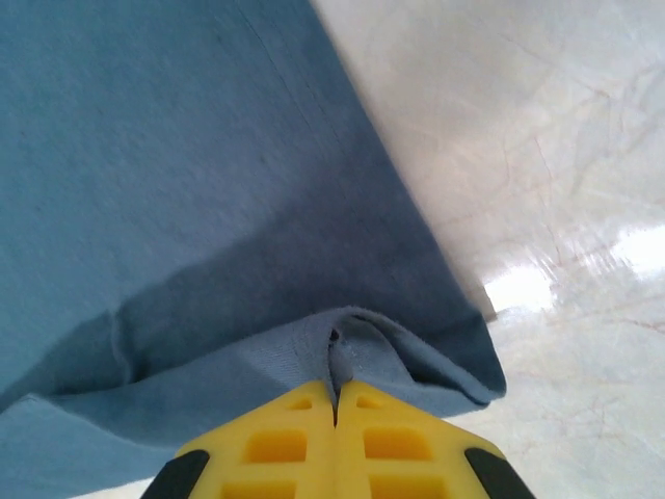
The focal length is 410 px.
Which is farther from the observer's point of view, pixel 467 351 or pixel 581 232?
pixel 467 351

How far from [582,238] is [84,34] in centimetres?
17.5

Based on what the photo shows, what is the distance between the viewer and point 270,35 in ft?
0.398

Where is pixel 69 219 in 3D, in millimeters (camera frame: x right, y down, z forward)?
(-111, -13, 173)

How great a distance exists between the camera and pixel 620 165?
11.2 centimetres

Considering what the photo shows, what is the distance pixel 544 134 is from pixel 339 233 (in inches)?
2.71

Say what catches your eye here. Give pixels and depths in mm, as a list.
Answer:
- glossy table (540, 156): 116 mm

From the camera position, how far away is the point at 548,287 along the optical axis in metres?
0.133

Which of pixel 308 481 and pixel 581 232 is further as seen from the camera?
pixel 581 232

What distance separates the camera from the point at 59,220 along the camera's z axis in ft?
0.573

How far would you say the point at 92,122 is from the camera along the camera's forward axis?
15.1 centimetres

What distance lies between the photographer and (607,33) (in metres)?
0.100

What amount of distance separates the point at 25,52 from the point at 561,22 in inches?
6.82

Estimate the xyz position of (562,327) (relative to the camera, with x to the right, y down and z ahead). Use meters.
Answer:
(0.080, 0.026, 0.137)

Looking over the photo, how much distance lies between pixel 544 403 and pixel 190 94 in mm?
170

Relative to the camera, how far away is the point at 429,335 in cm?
14.6

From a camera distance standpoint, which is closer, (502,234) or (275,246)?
(502,234)

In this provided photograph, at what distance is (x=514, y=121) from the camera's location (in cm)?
11.4
